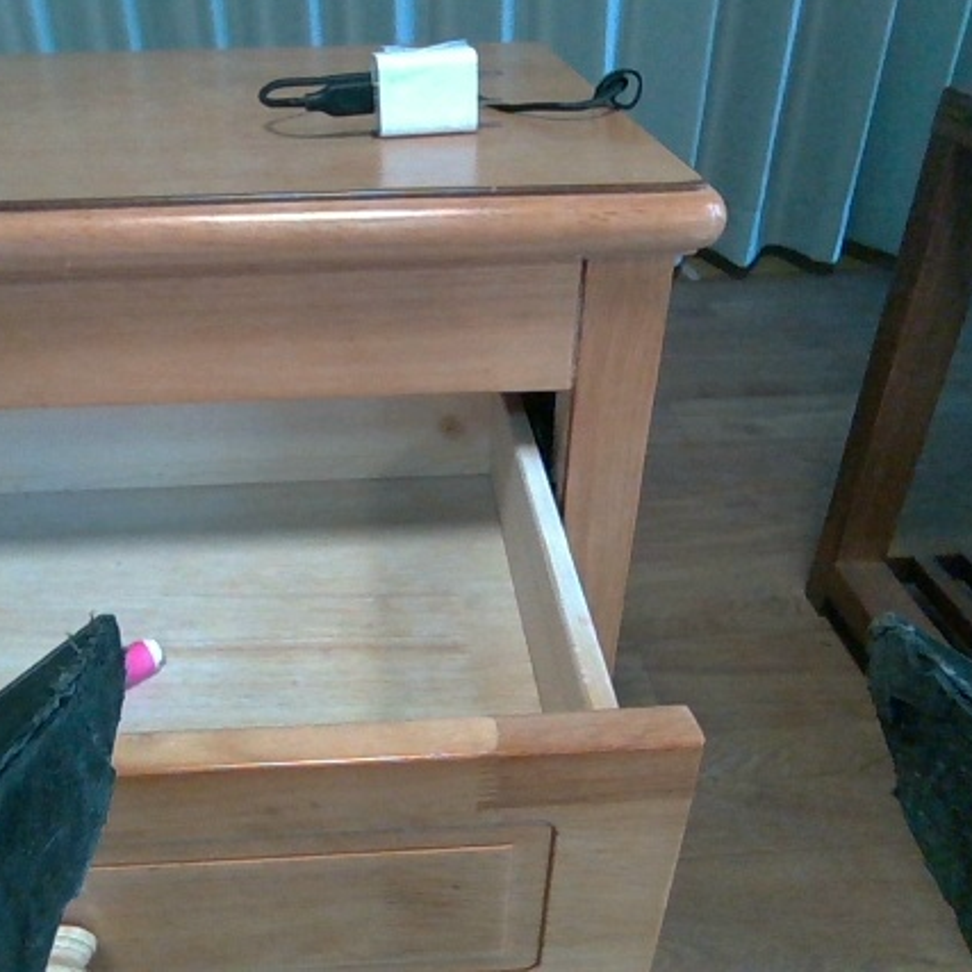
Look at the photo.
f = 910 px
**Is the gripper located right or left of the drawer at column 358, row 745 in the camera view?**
right

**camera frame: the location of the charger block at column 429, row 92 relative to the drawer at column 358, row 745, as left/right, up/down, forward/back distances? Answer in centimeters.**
right by 2.3 cm, up by 24.4 cm, forward by 18.2 cm

